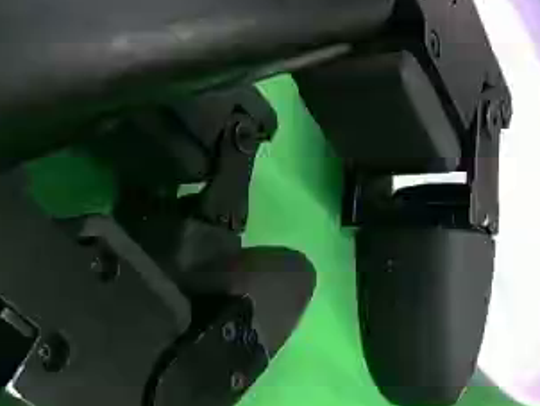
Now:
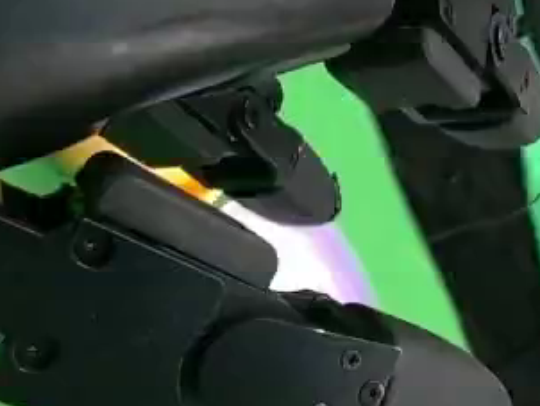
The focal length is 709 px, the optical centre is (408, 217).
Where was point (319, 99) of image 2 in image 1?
out of view
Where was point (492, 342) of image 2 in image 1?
out of view
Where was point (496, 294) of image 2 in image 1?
out of view
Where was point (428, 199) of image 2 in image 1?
out of view
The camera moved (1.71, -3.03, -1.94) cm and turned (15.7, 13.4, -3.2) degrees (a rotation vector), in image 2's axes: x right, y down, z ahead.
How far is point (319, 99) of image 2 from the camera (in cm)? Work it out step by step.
In image 1: out of view, so can't triangulate
Depth ≈ 45.8 cm
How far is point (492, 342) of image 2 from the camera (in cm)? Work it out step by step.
In image 1: out of view, so can't triangulate
Depth ≈ 99.8 cm
